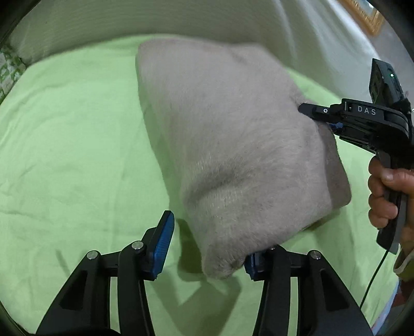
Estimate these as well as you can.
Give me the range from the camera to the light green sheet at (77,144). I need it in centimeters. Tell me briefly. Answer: Looks like 11.6cm.
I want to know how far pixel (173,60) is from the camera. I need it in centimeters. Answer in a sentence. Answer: It's about 14.6cm away.
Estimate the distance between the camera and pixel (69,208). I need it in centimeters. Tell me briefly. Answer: Estimated at 9.2cm.
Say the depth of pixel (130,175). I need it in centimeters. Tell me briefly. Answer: About 11.6cm from the camera.
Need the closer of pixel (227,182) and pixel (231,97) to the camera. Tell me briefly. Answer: Going with pixel (227,182).
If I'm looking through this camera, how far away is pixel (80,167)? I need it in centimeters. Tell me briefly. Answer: Looks like 10.8cm.
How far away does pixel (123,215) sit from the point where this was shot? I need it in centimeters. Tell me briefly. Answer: Roughly 10.3cm.
